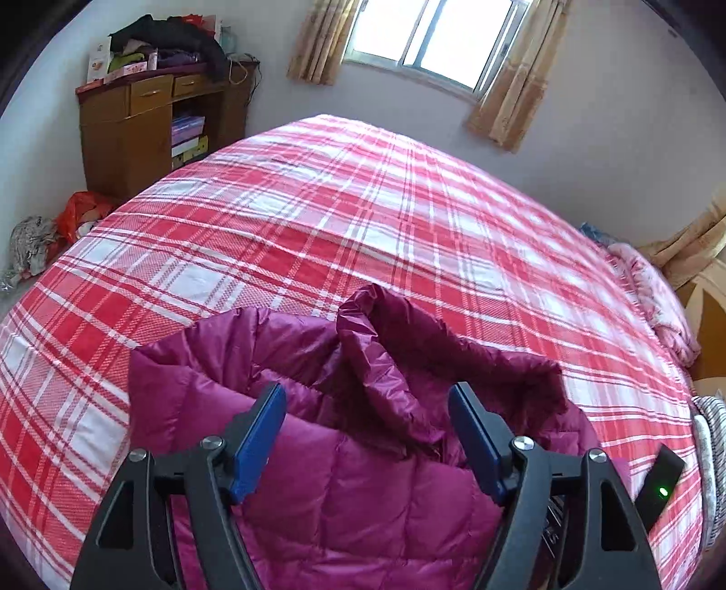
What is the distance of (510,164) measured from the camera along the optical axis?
5.024ft

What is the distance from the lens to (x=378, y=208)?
0.433 meters

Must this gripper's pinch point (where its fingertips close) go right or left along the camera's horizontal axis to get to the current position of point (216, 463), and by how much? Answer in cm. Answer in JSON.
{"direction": "left", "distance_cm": 4.2}

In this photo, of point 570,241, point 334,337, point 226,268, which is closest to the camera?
point 334,337

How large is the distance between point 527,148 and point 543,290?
1.615m

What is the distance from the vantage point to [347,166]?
0.530 m

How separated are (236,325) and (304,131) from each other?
0.709 meters

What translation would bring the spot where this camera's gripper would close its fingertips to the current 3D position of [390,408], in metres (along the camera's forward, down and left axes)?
(0.022, 0.020, -0.015)

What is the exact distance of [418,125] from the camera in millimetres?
1533

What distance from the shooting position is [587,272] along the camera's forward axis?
0.622 m

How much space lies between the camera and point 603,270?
739 mm

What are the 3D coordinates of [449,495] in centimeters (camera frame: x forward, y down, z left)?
(14.3, 11.5, -5.3)

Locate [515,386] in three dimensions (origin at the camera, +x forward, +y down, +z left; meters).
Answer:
(0.223, 0.068, -0.137)

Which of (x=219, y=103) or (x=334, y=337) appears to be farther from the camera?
(x=219, y=103)

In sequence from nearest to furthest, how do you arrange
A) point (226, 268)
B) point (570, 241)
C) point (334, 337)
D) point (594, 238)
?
point (334, 337) < point (226, 268) < point (570, 241) < point (594, 238)

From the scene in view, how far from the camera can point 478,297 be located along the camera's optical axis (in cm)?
35.3

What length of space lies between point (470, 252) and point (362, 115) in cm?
166.3

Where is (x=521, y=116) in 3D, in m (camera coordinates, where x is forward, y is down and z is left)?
(1.226, -1.214, -0.972)

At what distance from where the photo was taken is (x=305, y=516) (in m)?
0.123

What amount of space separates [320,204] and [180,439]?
1.150ft

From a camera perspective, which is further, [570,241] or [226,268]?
[570,241]

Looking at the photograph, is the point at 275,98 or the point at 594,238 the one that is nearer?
the point at 594,238

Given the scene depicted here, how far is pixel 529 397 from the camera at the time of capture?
217 mm

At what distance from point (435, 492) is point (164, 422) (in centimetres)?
17.2

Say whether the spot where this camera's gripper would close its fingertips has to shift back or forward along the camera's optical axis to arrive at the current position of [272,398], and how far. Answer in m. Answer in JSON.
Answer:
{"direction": "back", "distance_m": 0.030}

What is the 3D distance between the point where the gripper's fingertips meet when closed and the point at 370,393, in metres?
0.030

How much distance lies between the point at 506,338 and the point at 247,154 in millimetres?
568
